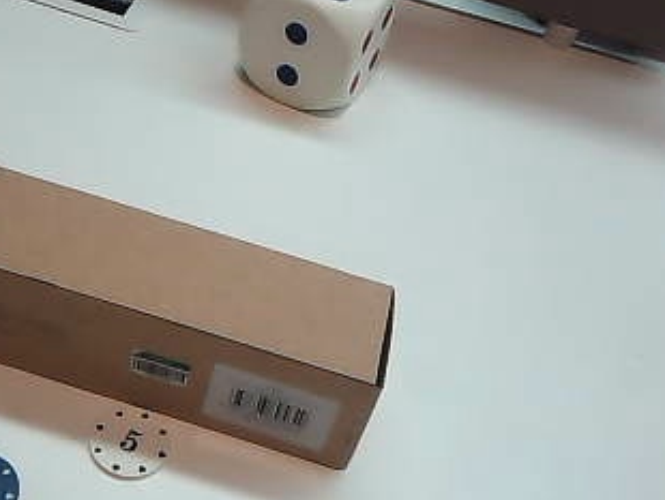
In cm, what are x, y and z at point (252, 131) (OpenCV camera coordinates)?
(-5.3, -7.8, 64.0)

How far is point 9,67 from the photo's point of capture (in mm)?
625

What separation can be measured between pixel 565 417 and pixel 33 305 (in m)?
0.286

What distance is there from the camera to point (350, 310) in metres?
0.458

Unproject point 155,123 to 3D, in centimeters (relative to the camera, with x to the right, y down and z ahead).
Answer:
(-11.4, -8.2, 62.3)

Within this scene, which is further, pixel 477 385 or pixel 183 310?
pixel 477 385

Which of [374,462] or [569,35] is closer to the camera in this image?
[374,462]

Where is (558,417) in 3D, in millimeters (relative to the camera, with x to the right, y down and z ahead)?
(119, 89, 535)

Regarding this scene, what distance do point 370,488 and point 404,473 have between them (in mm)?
21

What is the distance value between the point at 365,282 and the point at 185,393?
4.01 inches

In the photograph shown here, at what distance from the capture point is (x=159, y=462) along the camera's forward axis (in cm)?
44.9

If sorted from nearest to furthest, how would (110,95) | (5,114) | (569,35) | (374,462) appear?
(374,462)
(5,114)
(110,95)
(569,35)

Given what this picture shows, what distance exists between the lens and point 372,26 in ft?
2.087

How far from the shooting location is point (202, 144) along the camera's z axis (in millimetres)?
619

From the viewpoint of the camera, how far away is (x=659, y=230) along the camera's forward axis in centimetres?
67.0

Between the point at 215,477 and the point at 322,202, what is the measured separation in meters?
0.212

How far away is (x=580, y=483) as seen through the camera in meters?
0.508

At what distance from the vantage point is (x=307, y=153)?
63.9 centimetres

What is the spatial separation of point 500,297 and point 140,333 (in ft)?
0.794

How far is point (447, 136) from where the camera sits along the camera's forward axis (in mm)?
687

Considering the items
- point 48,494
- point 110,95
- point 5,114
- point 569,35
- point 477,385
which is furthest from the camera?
point 569,35

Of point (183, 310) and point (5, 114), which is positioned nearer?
point (183, 310)
